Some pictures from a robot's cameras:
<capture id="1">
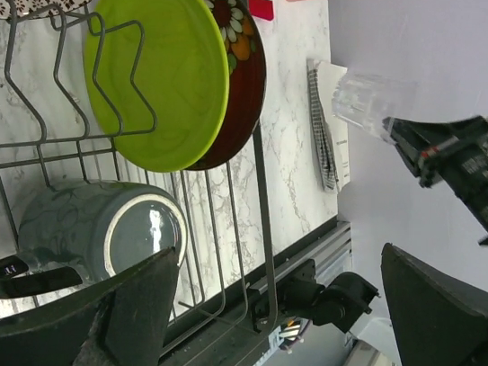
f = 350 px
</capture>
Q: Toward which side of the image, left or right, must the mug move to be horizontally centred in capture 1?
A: Right.
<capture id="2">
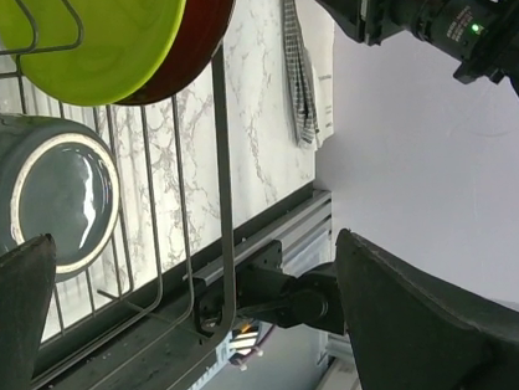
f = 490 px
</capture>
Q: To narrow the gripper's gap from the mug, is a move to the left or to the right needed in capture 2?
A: Left.
